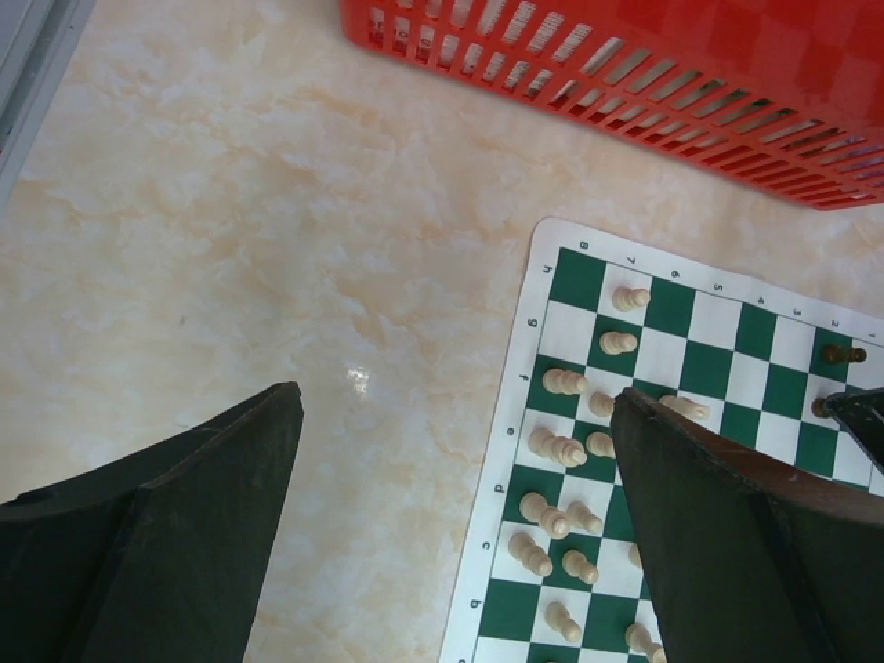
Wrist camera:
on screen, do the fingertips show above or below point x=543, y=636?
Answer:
above
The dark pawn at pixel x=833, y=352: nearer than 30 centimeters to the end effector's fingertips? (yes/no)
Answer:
no
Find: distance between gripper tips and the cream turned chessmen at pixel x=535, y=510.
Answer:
22 centimeters
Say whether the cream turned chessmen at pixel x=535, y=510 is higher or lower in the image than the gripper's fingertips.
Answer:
lower
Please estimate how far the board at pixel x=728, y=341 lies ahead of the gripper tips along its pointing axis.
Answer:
17 centimeters
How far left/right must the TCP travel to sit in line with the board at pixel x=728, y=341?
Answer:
20 centimeters to the right
